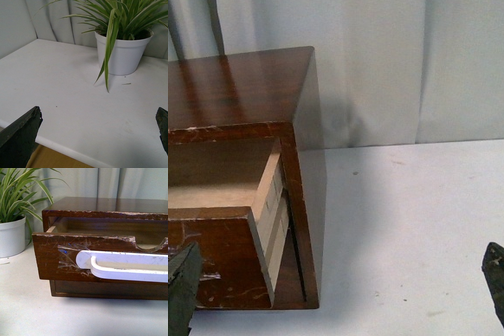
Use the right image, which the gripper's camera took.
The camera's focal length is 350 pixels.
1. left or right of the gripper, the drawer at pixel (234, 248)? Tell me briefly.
Left!
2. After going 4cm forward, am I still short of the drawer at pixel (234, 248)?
yes
